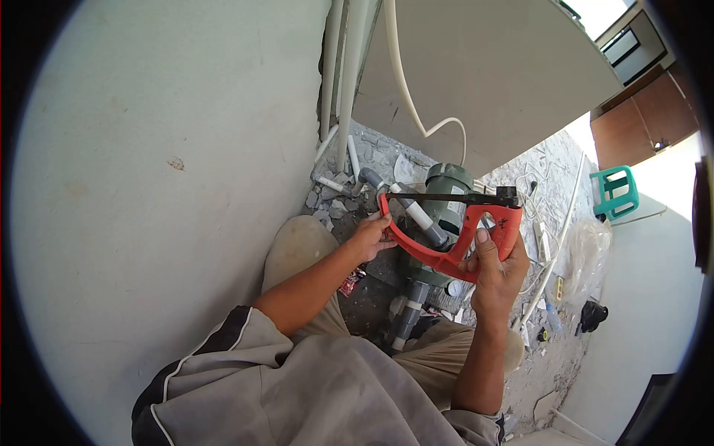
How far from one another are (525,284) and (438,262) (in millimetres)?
865

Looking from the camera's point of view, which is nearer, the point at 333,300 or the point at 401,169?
the point at 333,300

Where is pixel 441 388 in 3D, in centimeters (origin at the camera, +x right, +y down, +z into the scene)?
(16.5, 35.3, 34.4)

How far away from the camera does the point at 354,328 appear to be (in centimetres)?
76.7

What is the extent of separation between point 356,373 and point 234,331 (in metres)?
0.168

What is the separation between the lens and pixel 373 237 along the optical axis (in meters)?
0.489

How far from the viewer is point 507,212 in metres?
0.233

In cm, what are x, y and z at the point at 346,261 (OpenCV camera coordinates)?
(-2.9, 9.2, 44.7)

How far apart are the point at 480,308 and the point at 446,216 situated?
15.06 inches

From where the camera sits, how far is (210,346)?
0.681ft

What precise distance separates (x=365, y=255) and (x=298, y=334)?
22.8 centimetres

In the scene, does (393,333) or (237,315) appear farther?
(393,333)

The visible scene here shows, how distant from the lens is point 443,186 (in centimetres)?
63.7

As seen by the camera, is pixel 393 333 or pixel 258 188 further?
pixel 393 333

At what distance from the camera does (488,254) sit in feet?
0.806

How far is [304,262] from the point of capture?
0.548 m

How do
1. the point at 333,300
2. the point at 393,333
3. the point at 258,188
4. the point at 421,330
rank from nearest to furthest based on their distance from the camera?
the point at 258,188, the point at 333,300, the point at 393,333, the point at 421,330

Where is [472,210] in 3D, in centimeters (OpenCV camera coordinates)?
(15.8, -0.6, 29.8)

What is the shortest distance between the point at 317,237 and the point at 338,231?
0.741ft

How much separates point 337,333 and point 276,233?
0.307m

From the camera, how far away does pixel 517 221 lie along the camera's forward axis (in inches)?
9.03

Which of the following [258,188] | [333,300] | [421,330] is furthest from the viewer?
[421,330]

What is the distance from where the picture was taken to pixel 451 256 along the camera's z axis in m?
0.353
